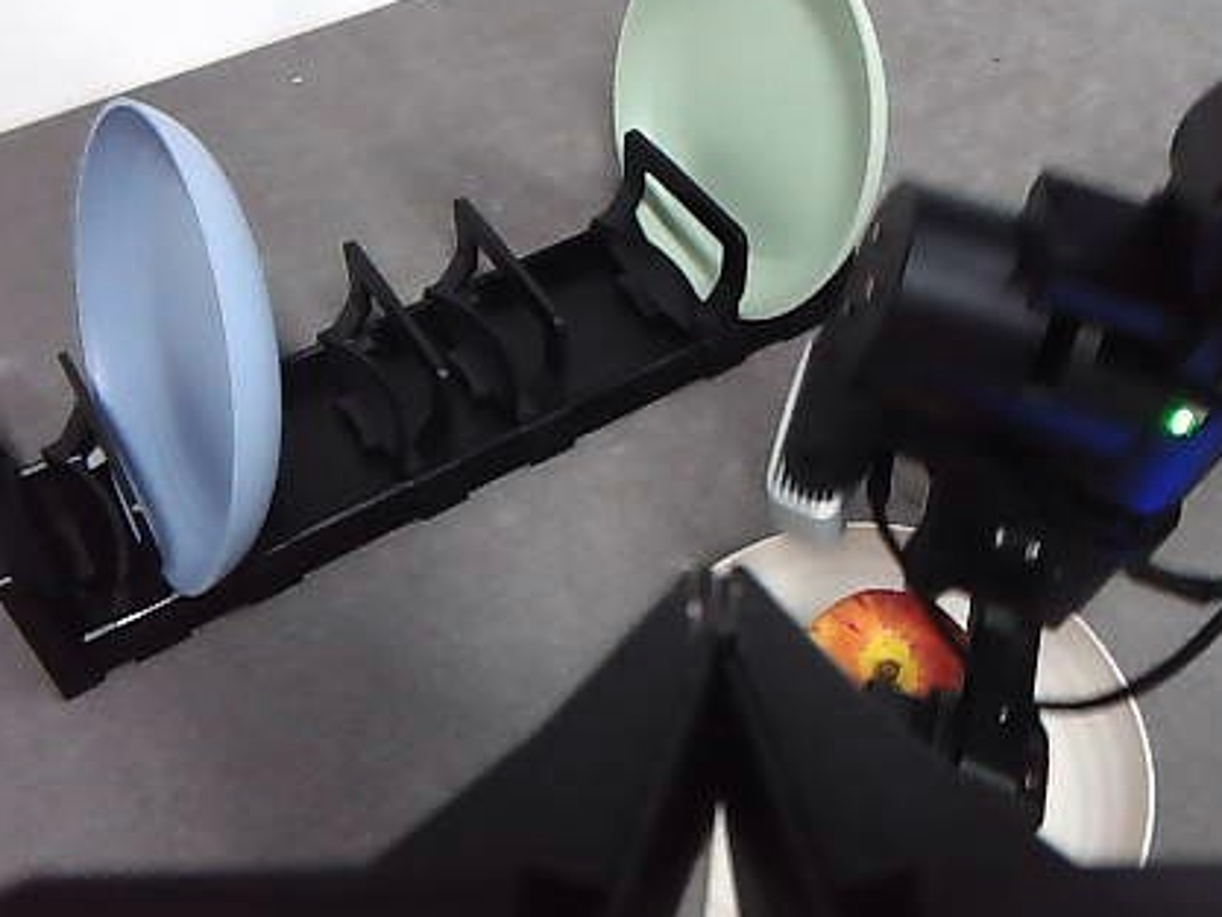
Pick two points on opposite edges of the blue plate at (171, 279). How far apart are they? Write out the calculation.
Physical size ≈ 18.4 cm
Opposite edges: (131, 100), (225, 572)
Size in the image = sqrt((225 - 131)^2 + (572 - 100)^2) = 481 px
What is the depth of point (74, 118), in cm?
81.2
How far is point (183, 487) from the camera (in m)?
0.575
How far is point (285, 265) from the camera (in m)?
0.722
